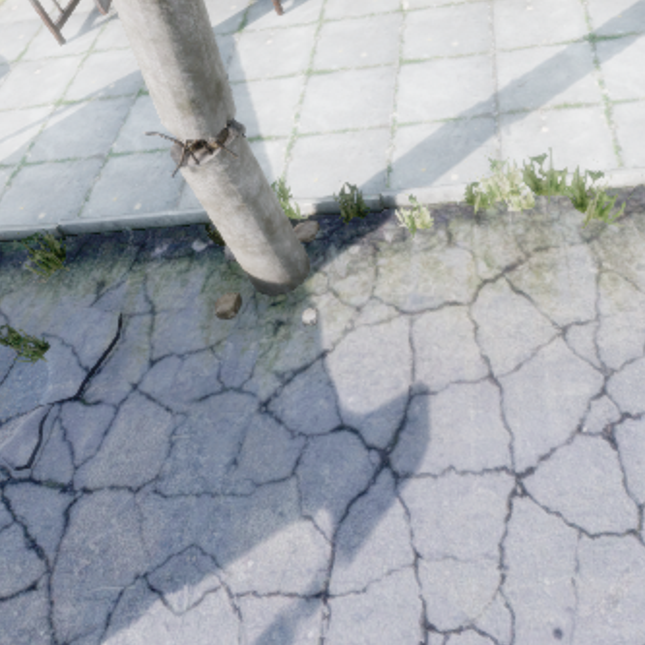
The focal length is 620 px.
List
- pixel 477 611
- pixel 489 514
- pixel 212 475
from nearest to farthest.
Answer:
pixel 477 611, pixel 489 514, pixel 212 475

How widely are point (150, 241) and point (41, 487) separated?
217cm

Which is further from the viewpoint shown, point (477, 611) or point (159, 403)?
point (159, 403)

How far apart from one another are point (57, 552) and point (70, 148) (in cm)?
429

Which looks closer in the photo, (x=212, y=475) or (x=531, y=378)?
(x=531, y=378)

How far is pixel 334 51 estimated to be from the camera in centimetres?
672

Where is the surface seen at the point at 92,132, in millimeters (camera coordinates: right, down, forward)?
(-2409, -2091, 7054)

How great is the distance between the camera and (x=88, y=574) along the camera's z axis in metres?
4.31

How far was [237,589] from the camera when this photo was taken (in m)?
3.95

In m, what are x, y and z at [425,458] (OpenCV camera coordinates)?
(0.68, 0.84, 3.98)

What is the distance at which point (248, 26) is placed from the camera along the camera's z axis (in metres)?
7.47

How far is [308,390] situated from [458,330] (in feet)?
3.73

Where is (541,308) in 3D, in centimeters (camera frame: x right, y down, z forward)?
(159, -11, 426)

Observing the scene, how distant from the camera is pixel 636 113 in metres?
4.97

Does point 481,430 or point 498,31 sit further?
point 498,31

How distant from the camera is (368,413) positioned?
4270mm

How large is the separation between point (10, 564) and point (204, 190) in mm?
2680

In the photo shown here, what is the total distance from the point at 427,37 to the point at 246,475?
4.86 m

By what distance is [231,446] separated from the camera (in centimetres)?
447

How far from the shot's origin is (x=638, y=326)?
13.0 feet

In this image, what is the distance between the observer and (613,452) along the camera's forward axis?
3614 mm

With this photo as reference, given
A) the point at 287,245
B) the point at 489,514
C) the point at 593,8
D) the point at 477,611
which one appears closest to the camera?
the point at 477,611

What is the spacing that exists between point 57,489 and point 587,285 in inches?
155
